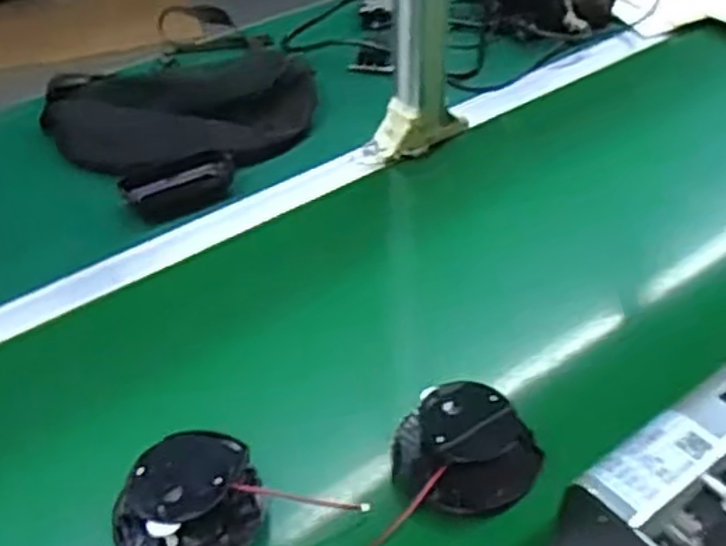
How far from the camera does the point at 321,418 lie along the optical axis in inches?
36.99

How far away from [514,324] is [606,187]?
0.666 ft

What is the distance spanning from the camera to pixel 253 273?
89.5cm

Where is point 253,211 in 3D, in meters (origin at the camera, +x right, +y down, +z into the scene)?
(-0.105, -0.059, 0.789)

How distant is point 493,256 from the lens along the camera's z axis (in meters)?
0.995

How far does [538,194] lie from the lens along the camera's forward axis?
1.008 metres

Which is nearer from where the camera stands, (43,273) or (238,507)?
(238,507)

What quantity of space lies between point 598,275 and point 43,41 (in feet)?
7.281

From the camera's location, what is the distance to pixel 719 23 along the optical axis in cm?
101.7

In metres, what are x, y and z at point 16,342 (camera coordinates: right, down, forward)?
(-0.319, 0.064, 0.752)

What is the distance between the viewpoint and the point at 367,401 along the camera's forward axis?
3.154 feet

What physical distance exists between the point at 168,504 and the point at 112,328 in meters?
0.368

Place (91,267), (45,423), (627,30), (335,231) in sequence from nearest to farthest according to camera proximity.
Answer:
(91,267), (45,423), (335,231), (627,30)

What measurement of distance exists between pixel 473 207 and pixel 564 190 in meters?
0.122

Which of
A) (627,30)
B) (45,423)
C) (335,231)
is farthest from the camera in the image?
(627,30)

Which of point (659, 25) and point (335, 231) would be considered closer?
point (335, 231)

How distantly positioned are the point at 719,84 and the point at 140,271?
27.48 inches

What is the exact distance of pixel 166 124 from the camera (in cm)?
83.9

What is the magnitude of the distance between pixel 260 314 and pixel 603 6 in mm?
565

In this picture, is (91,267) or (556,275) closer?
(91,267)

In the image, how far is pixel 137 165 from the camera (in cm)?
80.8

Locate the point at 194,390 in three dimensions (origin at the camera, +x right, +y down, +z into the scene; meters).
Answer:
(-0.180, 0.125, 0.877)

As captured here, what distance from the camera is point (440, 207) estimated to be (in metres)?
0.965
